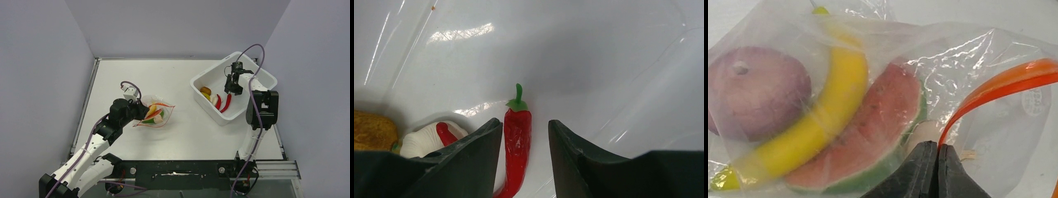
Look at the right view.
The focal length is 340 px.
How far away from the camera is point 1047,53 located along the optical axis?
36.6 centimetres

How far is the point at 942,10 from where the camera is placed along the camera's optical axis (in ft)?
1.181

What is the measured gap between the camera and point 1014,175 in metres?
0.326

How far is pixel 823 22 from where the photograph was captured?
12.48 inches

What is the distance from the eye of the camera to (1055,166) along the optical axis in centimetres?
33.8

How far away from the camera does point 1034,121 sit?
34.2 centimetres

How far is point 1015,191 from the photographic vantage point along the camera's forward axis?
0.323 m

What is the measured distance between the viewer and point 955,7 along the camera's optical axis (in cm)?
36.3

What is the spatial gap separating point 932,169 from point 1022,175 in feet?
0.828

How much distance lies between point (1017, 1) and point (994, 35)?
0.061 meters

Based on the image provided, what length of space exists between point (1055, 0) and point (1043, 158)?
19.7 centimetres

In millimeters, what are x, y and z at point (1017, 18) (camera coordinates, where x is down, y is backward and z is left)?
(-94, -375, -153)

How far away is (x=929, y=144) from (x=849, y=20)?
0.210 metres

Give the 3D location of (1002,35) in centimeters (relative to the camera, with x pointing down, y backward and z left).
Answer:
(-6.9, -35.9, -12.9)

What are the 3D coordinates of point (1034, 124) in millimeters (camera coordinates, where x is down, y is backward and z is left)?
(26, -341, -159)

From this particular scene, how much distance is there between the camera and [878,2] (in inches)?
13.67

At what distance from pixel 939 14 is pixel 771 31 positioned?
0.528ft
